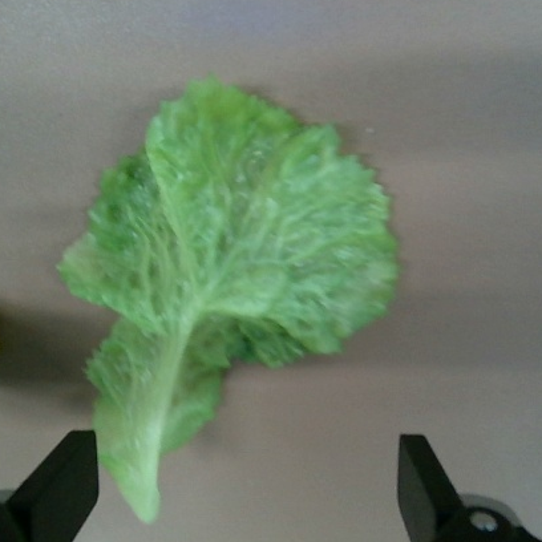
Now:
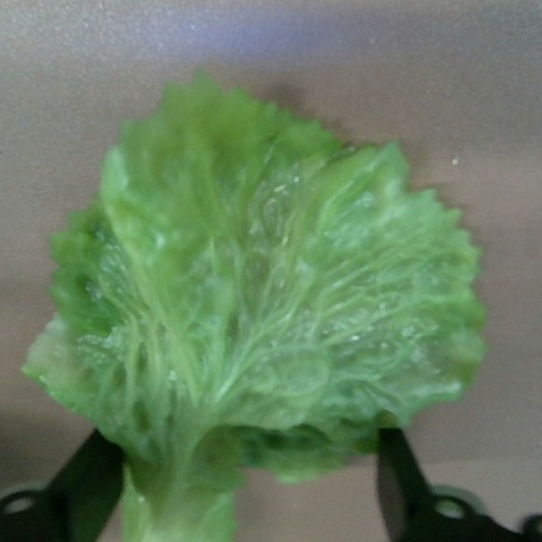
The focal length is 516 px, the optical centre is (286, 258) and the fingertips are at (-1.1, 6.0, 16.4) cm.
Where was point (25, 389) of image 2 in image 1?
[61, 293]
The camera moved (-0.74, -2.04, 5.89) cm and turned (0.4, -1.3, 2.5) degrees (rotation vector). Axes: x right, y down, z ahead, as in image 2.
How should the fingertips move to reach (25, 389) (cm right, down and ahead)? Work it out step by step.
In image 1: (61, 293)
Lens distortion: small
Corrected for the turn = (61, 293) rotated by (-0.4, 1.3, -2.5) degrees = (76, 306)
Shift in y = 306 - 389 = -83 px
Pixels from centre = 306 - 258 = 48 px
Depth = (focal length × move down - pixels from centre × move ahead) / shift = (516 × (-2.04) - 48 × 5.89) / (-83) = (-1052.64 - 282.72) / (-83) = -1335.36 / (-83) = 16.1 cm
Right of the camera = (x - centre x) × depth / focal length = (25 - 286) × 16.1 / 516 = -8.1 cm
Down from the camera = (y - centre y) × depth / focal length = (389 - 258) × 16.1 / 516 = 4.1 cm
From the fingertips = (right, down, depth) - fingertips = (-8.1, 4.1, 16.1) - (-1.1, 6.0, 16.4) = (-7.0, -1.9, -0.3) cm
Is that point where the fingertips would close? no
